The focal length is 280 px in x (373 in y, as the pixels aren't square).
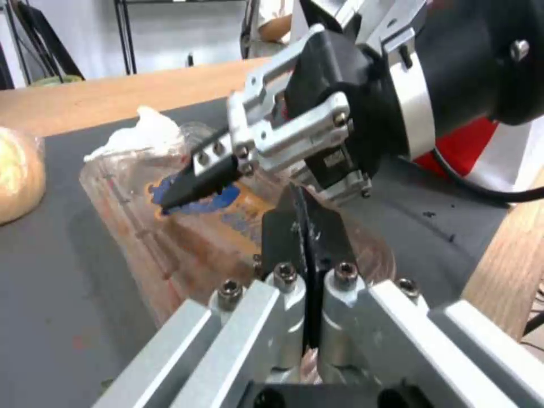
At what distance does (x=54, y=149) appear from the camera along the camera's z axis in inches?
12.11

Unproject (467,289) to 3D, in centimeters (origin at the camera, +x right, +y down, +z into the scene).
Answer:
(13.1, 4.2, 18.1)

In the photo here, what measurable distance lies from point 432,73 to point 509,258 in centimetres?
14.5

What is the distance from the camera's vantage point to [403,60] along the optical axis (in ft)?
0.432

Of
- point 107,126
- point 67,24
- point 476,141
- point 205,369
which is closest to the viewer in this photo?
point 205,369

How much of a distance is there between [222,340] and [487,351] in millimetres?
66

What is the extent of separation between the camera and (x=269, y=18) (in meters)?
1.858

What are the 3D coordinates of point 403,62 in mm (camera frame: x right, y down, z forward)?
(64, -52, 132)

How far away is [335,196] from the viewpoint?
0.582 feet

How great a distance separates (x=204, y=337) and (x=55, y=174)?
0.910ft

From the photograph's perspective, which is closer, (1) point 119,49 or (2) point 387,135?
(2) point 387,135

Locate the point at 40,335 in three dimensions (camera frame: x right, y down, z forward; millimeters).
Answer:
(-126, 53, 148)

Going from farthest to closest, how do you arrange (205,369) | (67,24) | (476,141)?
1. (67,24)
2. (476,141)
3. (205,369)

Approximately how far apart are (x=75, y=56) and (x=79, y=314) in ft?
8.407

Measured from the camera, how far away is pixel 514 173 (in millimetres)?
241

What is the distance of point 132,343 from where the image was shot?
14.7 cm

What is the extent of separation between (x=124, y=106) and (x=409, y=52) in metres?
0.415

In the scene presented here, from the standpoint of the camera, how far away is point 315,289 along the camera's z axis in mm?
100

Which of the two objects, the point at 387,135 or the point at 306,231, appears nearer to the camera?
the point at 306,231

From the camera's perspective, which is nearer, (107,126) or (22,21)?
(107,126)

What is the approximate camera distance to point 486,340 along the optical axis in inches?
2.72

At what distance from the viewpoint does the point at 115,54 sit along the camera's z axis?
90.09 inches

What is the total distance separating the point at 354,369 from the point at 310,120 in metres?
0.082
